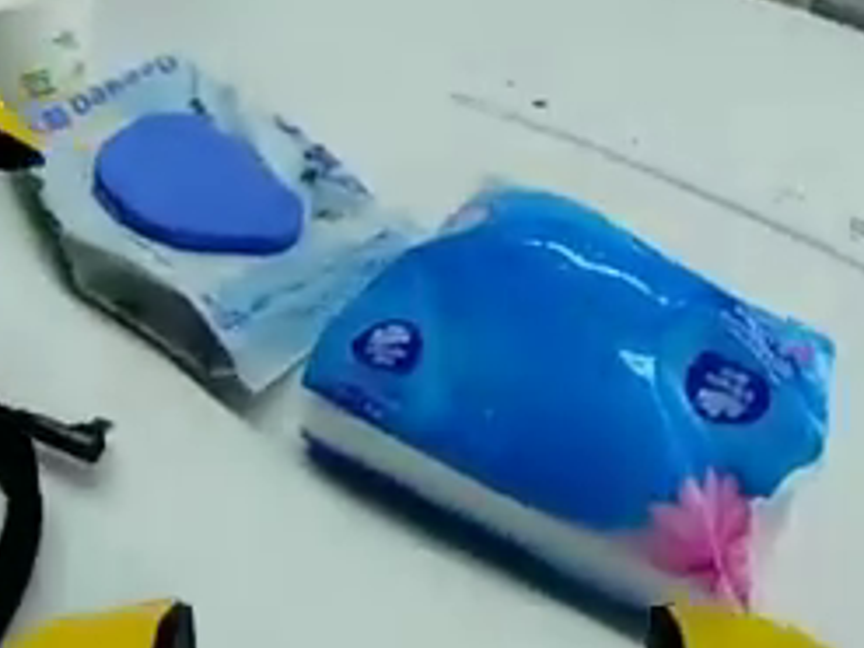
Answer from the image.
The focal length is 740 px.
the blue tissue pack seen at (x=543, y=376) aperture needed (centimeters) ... 8
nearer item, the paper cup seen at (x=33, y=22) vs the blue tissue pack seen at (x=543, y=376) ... blue tissue pack
